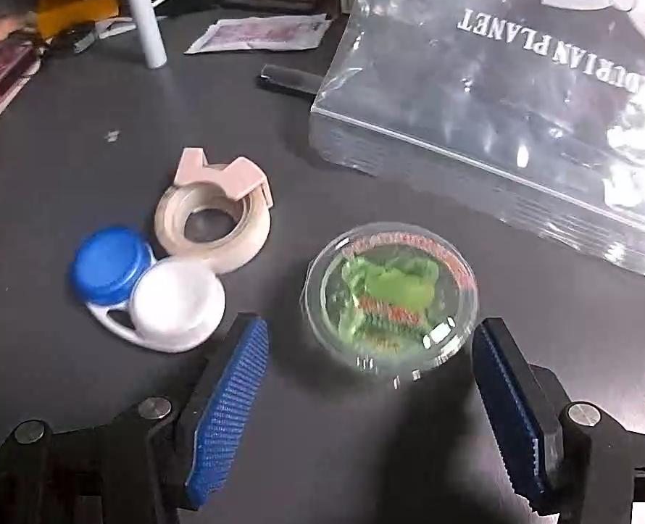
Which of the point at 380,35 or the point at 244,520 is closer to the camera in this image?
the point at 244,520

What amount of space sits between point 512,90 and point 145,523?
0.572ft

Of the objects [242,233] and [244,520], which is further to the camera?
[242,233]

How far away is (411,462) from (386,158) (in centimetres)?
11.2

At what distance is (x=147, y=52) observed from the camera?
0.23m

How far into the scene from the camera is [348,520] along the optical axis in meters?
0.11

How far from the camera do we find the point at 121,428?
0.07 m

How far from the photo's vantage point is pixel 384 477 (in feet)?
0.37

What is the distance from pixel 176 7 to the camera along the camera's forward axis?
28.5 cm

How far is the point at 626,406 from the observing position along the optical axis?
11.3 cm

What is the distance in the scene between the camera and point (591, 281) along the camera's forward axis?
139 mm

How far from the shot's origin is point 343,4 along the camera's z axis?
0.25 metres

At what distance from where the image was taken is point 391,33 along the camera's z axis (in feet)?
0.53

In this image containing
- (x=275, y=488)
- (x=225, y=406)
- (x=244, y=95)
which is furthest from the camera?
(x=244, y=95)

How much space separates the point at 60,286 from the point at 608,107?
22.9cm

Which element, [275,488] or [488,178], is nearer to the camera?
[275,488]

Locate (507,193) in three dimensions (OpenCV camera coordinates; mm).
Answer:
(70, -25, 157)

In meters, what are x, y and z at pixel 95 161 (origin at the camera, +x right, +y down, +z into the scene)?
(-0.114, -0.046, 0.198)

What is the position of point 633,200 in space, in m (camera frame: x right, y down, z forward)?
(0.120, -0.021, 0.141)

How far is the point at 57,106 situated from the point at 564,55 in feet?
0.92

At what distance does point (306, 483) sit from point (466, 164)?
125 millimetres

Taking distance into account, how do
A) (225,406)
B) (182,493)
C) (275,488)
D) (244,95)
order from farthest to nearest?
(244,95)
(275,488)
(225,406)
(182,493)

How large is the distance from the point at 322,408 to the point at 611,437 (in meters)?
0.08
